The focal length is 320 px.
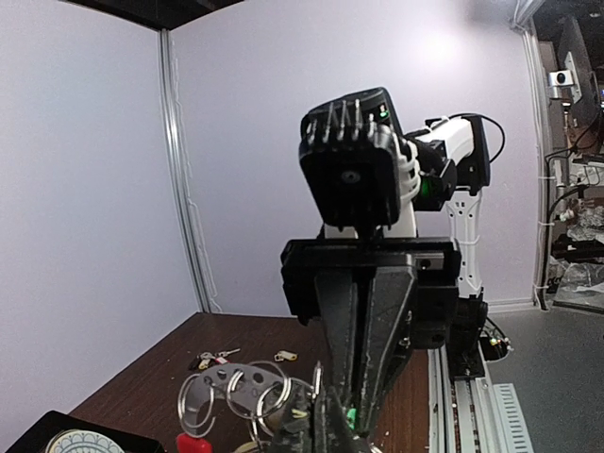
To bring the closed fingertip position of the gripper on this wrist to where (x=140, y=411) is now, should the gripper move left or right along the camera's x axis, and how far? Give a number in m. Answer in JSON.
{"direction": "left", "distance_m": 0.344}

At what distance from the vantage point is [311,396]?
3.28 inches

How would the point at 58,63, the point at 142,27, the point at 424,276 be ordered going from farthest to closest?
the point at 142,27
the point at 58,63
the point at 424,276

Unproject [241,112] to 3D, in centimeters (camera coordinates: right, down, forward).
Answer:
(-19.5, -34.3, 82.7)

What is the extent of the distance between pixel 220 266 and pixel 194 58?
664mm

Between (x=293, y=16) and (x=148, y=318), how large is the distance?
91.5 centimetres

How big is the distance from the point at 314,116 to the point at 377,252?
0.268ft

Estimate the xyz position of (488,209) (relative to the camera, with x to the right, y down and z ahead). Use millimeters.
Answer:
(437, -66, 698)

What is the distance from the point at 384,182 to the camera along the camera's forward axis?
0.120m

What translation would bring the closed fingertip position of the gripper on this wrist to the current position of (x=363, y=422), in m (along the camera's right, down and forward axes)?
(0.020, 0.023, 0.019)

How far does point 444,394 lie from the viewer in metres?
0.485

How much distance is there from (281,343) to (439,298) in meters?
0.631

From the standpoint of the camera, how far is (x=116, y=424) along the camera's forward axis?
0.464 meters

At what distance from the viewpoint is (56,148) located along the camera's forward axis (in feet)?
1.734

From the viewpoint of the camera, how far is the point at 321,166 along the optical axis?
0.384 ft

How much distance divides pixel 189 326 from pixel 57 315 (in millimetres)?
417

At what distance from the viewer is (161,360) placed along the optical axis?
2.282 feet

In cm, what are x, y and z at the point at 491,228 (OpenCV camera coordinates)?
(45.1, -1.7, 70.8)

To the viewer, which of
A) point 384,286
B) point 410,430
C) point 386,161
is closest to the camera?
point 386,161

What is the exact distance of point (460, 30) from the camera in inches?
23.72

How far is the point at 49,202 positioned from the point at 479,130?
2.710ft

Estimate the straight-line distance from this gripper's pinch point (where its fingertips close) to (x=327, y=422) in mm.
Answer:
25

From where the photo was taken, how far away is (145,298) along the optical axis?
0.785m

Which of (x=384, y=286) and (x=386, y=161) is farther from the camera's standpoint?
(x=384, y=286)

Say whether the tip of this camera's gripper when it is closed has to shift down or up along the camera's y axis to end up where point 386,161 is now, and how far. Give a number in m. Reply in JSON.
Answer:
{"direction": "up", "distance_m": 0.079}

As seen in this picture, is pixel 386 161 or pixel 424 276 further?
pixel 424 276

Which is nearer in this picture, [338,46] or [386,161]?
[386,161]
